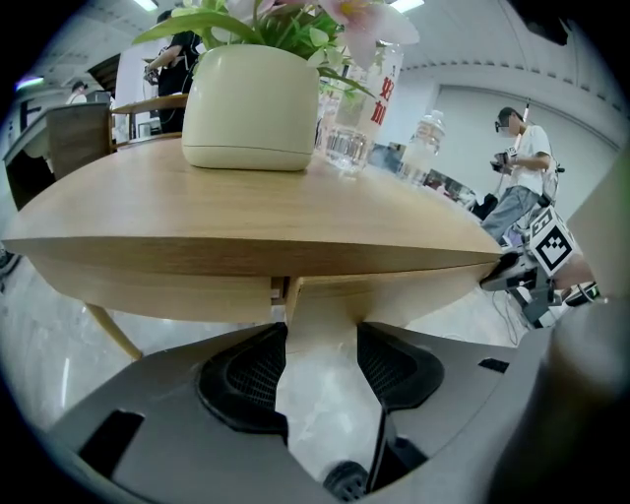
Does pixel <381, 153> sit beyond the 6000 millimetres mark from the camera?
nope

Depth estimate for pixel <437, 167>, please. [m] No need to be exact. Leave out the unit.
2.04

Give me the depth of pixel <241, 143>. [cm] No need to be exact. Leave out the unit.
7

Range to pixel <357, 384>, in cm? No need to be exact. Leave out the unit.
34

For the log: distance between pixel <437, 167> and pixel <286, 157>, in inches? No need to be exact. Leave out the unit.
127

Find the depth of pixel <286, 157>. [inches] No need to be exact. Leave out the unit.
3

